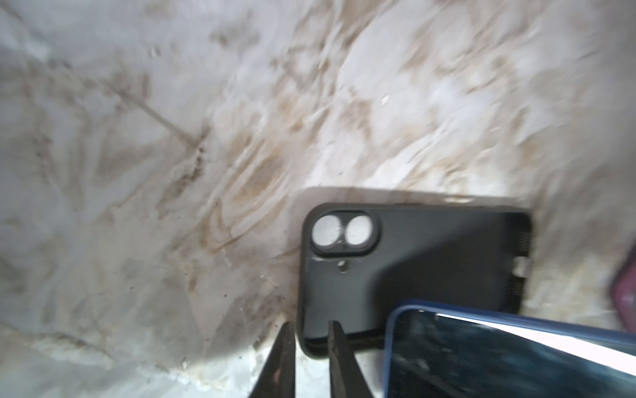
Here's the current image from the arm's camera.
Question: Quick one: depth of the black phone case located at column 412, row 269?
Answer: Close to 5.1 inches.

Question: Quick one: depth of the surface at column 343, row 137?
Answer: Close to 4.4 inches.

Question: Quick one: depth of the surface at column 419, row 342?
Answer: Close to 4.3 inches.

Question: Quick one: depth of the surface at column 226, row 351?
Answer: Close to 4.3 inches.

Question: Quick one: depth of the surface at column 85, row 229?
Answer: Close to 3.5 inches.

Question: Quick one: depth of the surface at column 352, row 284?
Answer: Close to 4.8 inches.

